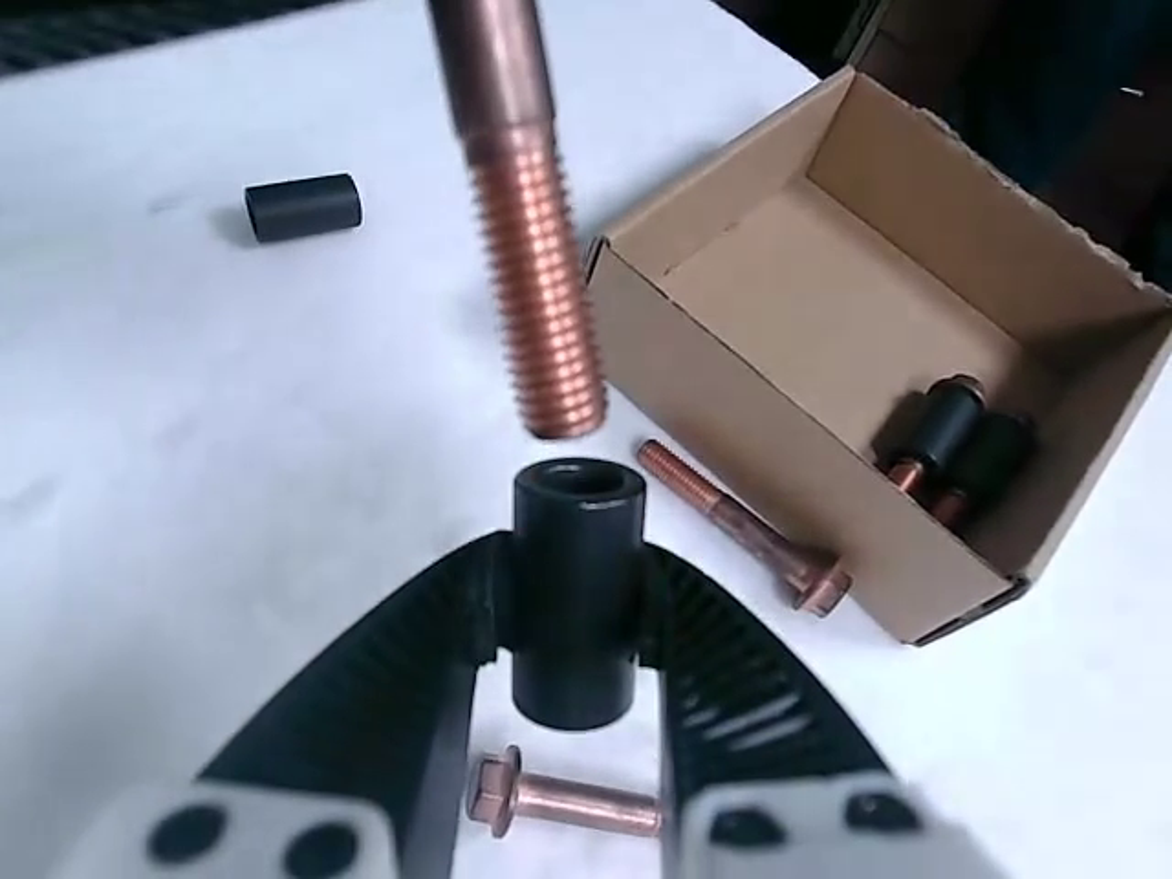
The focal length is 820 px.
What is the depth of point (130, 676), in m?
0.199
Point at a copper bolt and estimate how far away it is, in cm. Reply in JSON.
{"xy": [528, 277], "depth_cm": 9.3}
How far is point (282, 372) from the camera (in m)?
0.251
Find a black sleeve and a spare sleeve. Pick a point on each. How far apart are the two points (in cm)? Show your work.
Black sleeve: at (574, 542), depth ≈ 11.5 cm
Spare sleeve: at (304, 207), depth ≈ 27.0 cm
Offset in the image plane ≈ 13.0 cm
Depth offset = 27.0 - 11.5 = 15.5 cm
Straight-line distance = √(offset in the image plane² + depth offset²) = √(13.0² + 15.5²) = 20.2 cm
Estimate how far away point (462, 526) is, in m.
0.240
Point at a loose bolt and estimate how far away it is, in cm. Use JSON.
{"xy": [559, 801], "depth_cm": 20.1}
